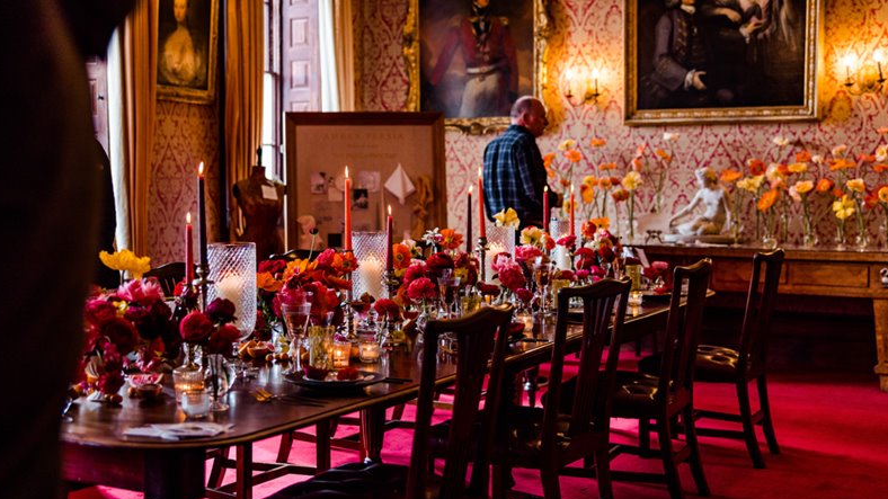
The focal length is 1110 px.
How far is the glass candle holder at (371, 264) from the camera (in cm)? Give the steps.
Edges: (374, 232), (374, 299)
Real size ≈ 22.5 cm
Apparent size = 299 − 232 = 67 px
Distance from the camera = focal length × real size / apparent size = 1110 × 22.5 / 67 = 372.8 cm
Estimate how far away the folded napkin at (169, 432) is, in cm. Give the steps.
Edges: (122, 435), (231, 428)
Real size ≈ 22.3 cm
Apparent size = √((231 − 122)² + (435 − 428)²) = 109 px
Distance from the camera = focal length × real size / apparent size = 1110 × 22.3 / 109 = 227.1 cm
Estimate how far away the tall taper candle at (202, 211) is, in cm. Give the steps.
Edges: (201, 162), (203, 272)
Real size ≈ 26.1 cm
Apparent size = √((203 − 201)² + (272 − 162)²) = 110 px
Distance from the camera = focal length × real size / apparent size = 1110 × 26.1 / 110 = 263.4 cm
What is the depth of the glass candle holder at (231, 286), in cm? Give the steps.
Edges: (243, 242), (243, 338)
Real size ≈ 24.9 cm
Apparent size = 338 − 242 = 96 px
Distance from the camera = focal length × real size / apparent size = 1110 × 24.9 / 96 = 287.9 cm
